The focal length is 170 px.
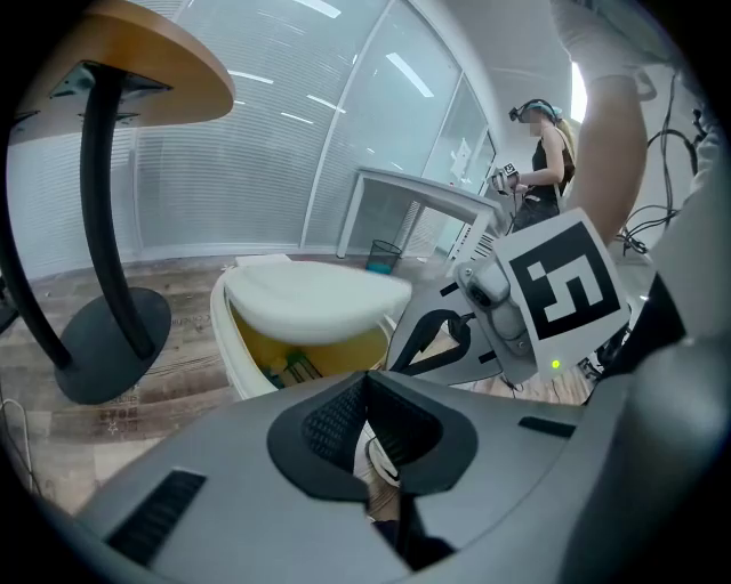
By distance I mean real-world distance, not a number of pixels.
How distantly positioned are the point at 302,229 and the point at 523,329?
1321 mm

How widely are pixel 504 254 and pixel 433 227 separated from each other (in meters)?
2.458

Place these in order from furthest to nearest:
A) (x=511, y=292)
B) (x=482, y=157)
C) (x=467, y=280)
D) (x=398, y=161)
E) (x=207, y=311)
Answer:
(x=482, y=157)
(x=398, y=161)
(x=207, y=311)
(x=467, y=280)
(x=511, y=292)

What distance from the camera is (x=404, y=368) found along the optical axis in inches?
6.20

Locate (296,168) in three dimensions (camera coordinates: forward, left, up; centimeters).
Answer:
(90.2, 43.3, 75.7)

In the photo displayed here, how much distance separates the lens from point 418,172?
1513mm

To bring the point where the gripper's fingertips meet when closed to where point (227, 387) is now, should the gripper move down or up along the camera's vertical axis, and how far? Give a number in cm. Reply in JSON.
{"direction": "down", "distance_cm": 23.6}

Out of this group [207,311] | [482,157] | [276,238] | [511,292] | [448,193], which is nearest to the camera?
[511,292]

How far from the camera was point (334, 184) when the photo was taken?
1115 millimetres

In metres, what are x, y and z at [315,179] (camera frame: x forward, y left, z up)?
(1.017, 0.335, 0.736)

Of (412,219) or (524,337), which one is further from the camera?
(412,219)

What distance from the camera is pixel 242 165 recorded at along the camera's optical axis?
0.710 metres

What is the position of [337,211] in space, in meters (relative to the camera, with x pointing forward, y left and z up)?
(1.272, 0.222, 0.610)

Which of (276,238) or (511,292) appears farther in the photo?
(276,238)

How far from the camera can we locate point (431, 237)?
2.363 metres

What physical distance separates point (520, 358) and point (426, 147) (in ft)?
6.520

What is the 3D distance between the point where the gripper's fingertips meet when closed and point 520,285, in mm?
109

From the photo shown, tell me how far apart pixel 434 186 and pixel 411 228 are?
1.136m

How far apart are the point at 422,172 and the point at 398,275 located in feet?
3.675

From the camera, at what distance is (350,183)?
118.5 centimetres

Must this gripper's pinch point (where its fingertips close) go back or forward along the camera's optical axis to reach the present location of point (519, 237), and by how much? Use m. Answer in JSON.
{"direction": "back", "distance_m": 0.021}

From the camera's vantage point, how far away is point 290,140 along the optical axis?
776 mm

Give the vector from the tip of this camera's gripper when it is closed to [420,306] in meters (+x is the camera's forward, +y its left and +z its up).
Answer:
(0.044, -0.042, 0.038)

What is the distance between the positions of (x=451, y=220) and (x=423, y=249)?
3.296 feet

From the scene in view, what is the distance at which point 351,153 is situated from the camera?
3.402 feet

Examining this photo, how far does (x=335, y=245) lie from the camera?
1.461m

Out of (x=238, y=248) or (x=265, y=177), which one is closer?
(x=265, y=177)
